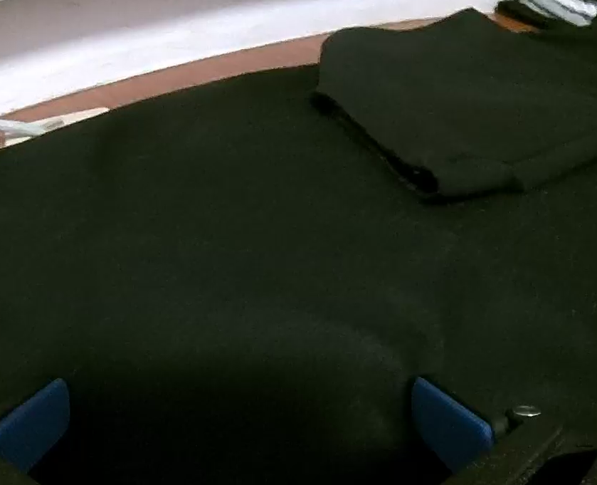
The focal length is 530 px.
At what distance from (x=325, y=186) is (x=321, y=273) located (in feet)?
0.197

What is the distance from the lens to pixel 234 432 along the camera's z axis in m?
0.128

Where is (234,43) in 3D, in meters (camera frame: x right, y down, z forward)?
(-0.049, -0.161, 0.408)

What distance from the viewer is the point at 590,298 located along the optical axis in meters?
0.183

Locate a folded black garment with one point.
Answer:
(500, 101)

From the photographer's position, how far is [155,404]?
5.13 inches

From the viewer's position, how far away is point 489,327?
0.552 ft

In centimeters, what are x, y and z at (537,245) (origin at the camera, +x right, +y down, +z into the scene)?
(10.0, 0.1, 20.8)

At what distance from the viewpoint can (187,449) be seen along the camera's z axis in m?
0.123

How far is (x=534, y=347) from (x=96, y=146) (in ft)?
0.665

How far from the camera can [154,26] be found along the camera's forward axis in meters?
0.355

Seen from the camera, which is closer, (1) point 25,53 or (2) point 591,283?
(2) point 591,283

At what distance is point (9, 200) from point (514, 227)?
0.213 metres

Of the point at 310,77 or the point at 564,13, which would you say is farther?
the point at 564,13

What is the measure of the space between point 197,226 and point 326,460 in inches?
3.94

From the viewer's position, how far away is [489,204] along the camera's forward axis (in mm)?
233

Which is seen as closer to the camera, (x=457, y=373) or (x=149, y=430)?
(x=149, y=430)

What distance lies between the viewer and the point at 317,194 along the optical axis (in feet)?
0.723
